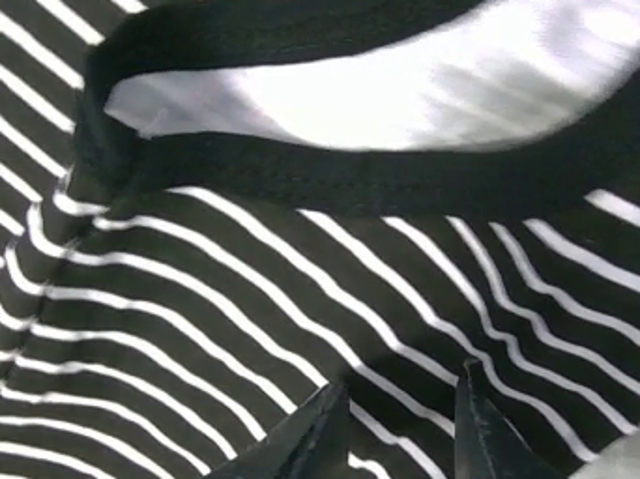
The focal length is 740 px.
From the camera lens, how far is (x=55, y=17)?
15.1cm

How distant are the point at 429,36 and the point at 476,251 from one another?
0.128 feet

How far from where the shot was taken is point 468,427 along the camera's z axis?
0.385 feet

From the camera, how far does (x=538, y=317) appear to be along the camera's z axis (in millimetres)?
136

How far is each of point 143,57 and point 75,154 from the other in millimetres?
25

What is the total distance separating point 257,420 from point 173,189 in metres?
0.05

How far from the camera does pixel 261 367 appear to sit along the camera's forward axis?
162 mm

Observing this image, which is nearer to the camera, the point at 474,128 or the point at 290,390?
the point at 474,128

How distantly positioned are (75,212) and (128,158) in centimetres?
1.6

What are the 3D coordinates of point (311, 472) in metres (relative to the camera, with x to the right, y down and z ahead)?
(-0.001, 0.033, 0.101)

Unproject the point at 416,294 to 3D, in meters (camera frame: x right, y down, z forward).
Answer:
(0.019, 0.011, 0.142)

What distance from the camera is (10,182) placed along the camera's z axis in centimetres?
16.8

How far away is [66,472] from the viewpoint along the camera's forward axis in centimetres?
19.2

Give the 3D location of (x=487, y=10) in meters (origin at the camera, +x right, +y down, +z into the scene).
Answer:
(0.028, -0.038, 0.123)

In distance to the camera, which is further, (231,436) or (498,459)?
(231,436)

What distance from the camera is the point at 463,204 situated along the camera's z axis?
0.13m

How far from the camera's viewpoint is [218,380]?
167mm

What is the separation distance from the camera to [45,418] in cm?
18.7

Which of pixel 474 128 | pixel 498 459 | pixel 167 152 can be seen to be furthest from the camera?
pixel 167 152

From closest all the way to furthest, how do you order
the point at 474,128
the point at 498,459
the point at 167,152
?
the point at 498,459 < the point at 474,128 < the point at 167,152

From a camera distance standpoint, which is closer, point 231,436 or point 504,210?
point 504,210

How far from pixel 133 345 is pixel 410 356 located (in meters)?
0.07

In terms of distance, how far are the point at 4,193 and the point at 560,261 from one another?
118 mm
